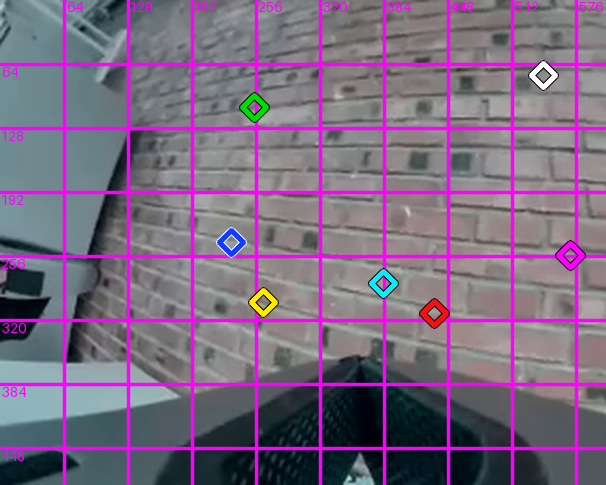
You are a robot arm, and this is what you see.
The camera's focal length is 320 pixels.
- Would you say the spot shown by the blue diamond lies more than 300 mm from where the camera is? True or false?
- true
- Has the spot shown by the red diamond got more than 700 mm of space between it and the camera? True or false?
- false
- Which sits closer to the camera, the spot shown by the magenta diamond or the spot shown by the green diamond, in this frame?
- the spot shown by the magenta diamond
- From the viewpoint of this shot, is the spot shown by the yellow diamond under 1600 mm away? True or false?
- true
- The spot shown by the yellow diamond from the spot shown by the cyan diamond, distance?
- 255 mm
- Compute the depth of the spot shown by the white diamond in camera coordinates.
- 445 mm
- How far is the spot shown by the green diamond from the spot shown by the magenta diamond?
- 778 mm
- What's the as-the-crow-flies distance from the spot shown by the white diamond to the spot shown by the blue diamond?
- 740 mm
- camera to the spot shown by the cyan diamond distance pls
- 546 mm
